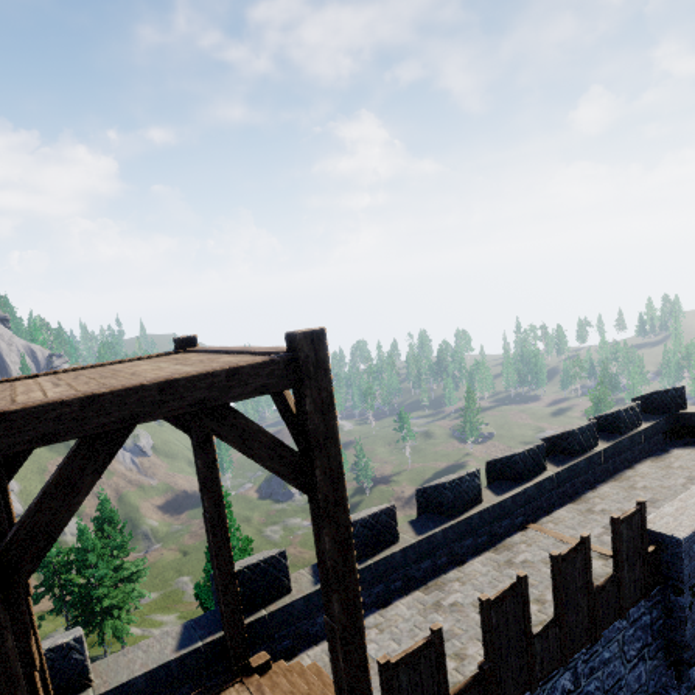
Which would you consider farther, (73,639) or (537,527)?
(537,527)

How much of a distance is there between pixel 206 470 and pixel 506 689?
6238mm

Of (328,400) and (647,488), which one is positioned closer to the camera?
(328,400)

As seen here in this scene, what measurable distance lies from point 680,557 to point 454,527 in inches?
187

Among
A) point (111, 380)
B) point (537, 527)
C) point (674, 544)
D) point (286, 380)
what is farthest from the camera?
point (537, 527)

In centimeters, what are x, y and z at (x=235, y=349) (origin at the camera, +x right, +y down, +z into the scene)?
(-146, 5, 632)

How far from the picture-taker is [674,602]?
11.2 m

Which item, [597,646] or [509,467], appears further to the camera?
[509,467]

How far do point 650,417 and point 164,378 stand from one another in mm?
20363

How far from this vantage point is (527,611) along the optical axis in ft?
27.8

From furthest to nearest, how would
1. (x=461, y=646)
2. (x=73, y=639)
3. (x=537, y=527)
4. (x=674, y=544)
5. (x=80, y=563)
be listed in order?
(x=80, y=563)
(x=537, y=527)
(x=674, y=544)
(x=461, y=646)
(x=73, y=639)

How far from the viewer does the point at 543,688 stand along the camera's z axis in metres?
8.92

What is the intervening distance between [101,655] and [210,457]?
155 feet

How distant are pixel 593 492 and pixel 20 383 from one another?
15967mm

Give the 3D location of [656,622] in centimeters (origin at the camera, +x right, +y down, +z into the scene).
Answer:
(691, 624, 1131)

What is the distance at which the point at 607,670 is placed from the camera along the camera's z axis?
10143 millimetres

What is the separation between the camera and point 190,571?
218 ft

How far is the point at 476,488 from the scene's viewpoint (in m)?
13.5

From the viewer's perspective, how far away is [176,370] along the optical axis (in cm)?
499

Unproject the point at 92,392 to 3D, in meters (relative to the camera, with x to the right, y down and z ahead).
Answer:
(-1.94, 0.35, 3.64)

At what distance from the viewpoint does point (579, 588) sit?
944 centimetres

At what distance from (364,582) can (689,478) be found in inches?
461

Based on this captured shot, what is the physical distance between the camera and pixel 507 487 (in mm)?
14436
